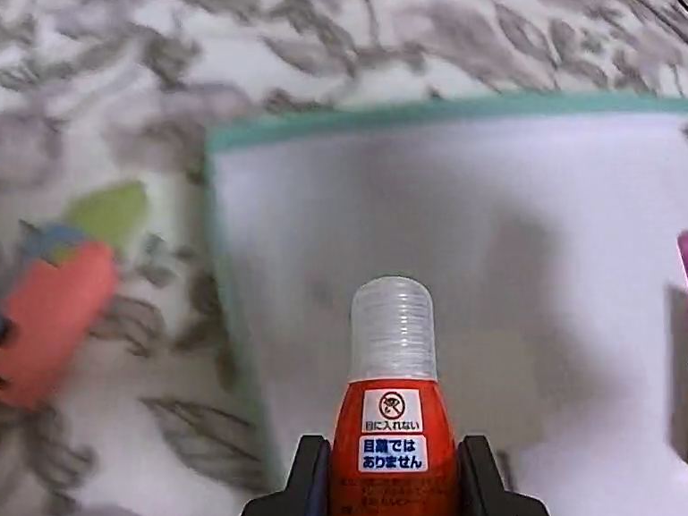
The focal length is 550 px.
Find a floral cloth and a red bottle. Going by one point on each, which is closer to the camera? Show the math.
Floral cloth: pixel (104, 22), depth ≈ 24.0 cm
Red bottle: pixel (392, 454), depth ≈ 10.3 cm
Depths: 10.3 < 24.0
Closer to the camera: red bottle
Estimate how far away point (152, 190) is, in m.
0.212
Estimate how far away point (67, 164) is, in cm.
20.9
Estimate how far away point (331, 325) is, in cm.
20.4
